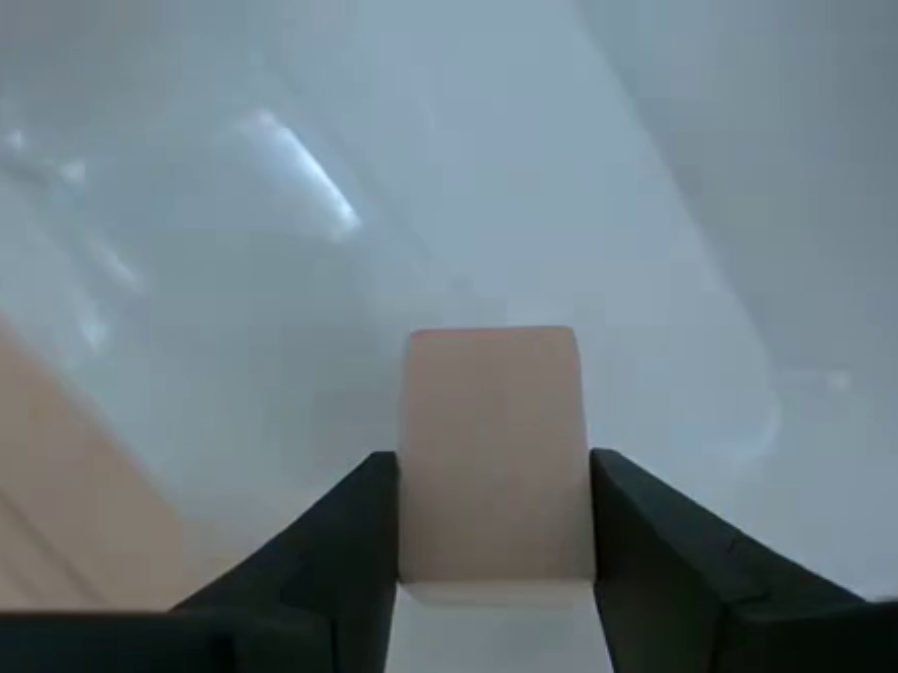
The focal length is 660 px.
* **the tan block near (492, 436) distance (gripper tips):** 1.2 cm
